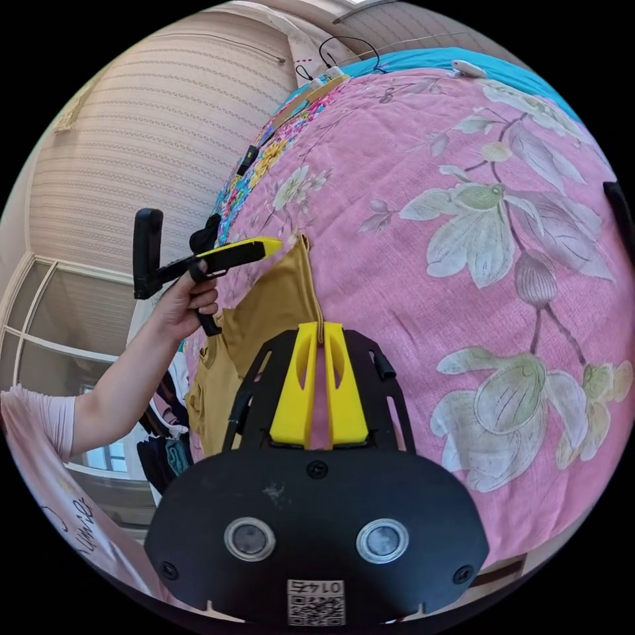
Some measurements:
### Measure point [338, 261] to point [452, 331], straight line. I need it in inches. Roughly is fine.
Around 5 inches.

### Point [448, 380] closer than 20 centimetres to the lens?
yes

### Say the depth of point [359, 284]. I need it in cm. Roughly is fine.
Its depth is about 16 centimetres.

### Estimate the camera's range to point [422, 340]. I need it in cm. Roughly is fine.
12 centimetres or so.

